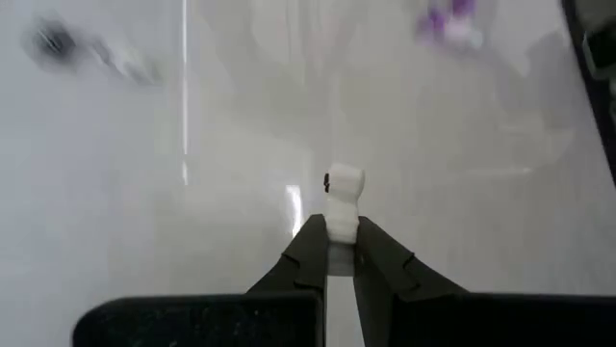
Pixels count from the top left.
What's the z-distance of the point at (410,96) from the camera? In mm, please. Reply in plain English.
The point at (410,96) is at a depth of 237 millimeters.
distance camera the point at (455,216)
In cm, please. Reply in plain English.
The distance between the lens and the point at (455,216) is 22.4 centimeters.
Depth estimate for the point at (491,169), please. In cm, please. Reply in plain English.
The point at (491,169) appears at a camera distance of 23.8 centimeters.
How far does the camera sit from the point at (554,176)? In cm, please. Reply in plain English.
The camera is separated from the point at (554,176) by 24.8 centimeters.
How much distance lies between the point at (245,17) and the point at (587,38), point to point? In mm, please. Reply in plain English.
distance from the point at (245,17) to the point at (587,38) is roughly 293 millimeters
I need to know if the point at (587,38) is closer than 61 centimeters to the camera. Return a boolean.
true
